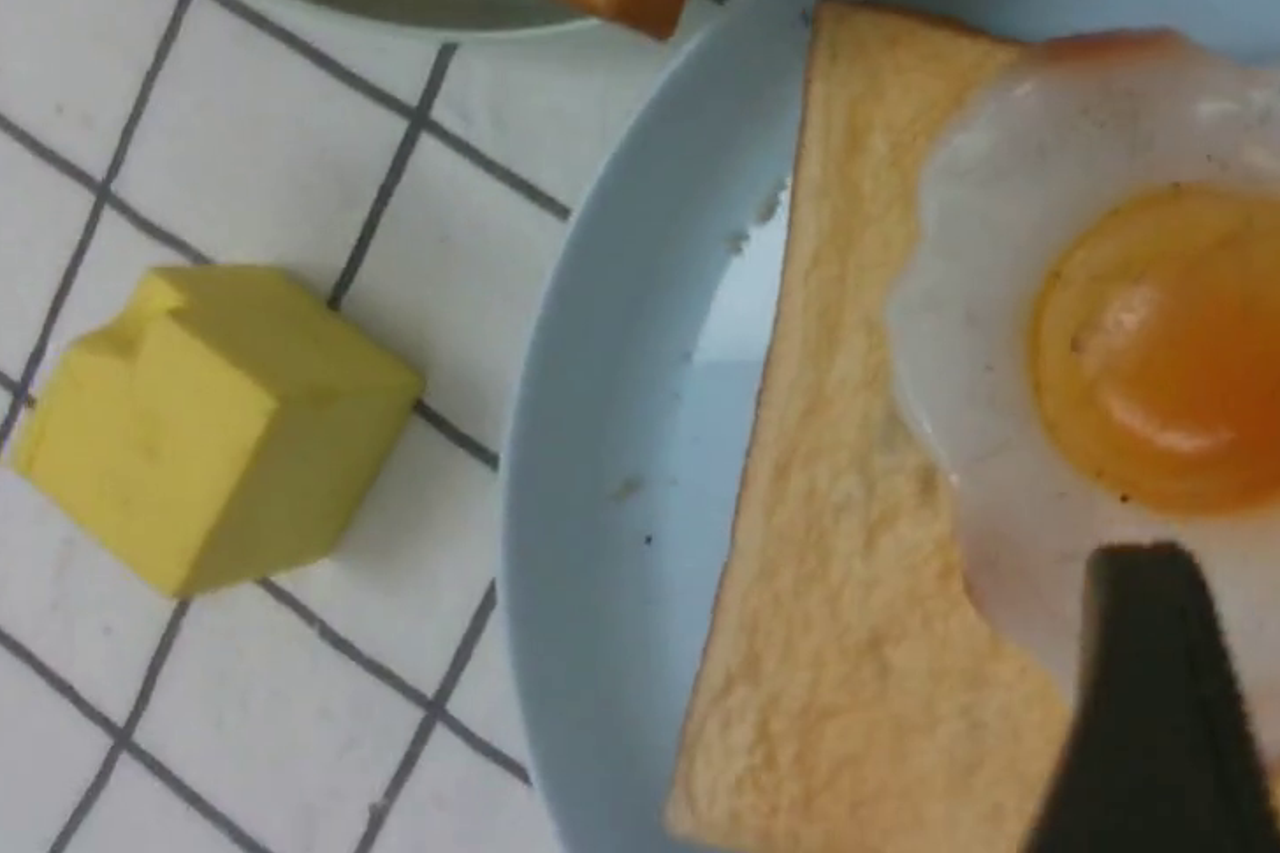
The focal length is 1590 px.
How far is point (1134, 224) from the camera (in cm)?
19.2
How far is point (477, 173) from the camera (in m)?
0.251
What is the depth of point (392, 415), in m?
0.253
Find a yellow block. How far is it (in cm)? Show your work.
Position in the image: (222, 414)
Edge pixels: (118, 555), (314, 297)
Apparent size = sqrt((314 - 118)**2 + (555 - 297)**2) = 324 px
Real size ~ 4.7 cm
Distance = focal length * real size / apparent size = 1590 * 4.7 / 324 = 23.1 cm
